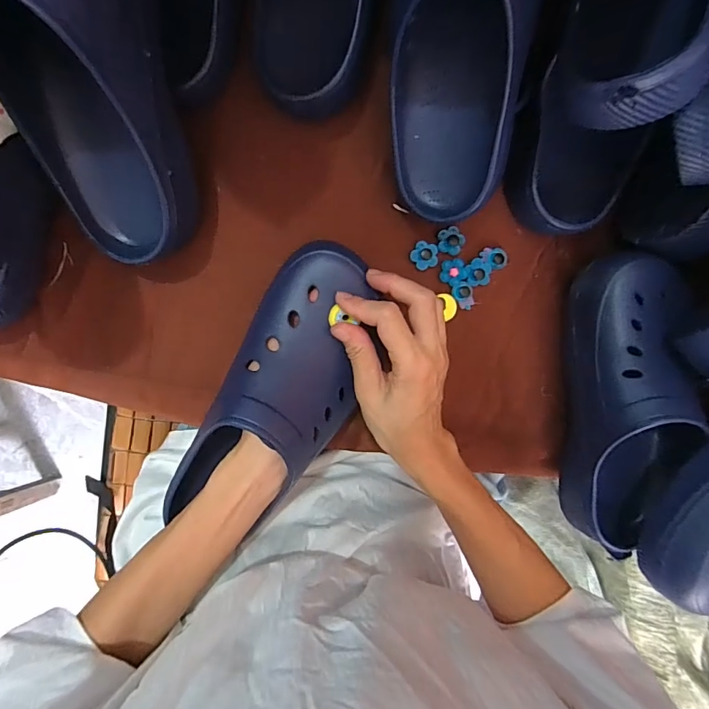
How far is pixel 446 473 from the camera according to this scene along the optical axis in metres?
0.33

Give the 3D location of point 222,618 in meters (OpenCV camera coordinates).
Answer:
(-0.085, 0.168, 0.279)

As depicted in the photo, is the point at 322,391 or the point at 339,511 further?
the point at 339,511

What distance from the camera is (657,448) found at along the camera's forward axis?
41.6 centimetres

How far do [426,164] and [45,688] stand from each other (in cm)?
44.8

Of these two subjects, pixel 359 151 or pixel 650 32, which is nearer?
pixel 650 32

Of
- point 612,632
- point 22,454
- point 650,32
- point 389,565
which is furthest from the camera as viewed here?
point 22,454

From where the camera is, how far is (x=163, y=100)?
0.28 metres

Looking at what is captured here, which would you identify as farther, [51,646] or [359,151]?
[359,151]

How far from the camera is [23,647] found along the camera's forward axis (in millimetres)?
286

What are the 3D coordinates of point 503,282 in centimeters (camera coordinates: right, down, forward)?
(13.9, -6.8, 40.9)

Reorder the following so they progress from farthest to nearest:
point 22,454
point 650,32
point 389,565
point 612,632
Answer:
point 22,454 → point 389,565 → point 612,632 → point 650,32

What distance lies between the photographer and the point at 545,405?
0.43m

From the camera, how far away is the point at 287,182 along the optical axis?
366 millimetres

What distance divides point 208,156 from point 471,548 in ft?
1.27

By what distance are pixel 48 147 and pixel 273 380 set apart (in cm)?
22.6

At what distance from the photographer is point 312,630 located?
26.2 cm

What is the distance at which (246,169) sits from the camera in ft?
1.17

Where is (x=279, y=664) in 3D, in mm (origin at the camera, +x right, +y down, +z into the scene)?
(-41, 167, 238)

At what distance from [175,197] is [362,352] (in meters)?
0.17

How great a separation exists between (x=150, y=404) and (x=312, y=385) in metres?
0.16

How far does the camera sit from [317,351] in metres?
0.32

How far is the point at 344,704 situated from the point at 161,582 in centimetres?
16.8
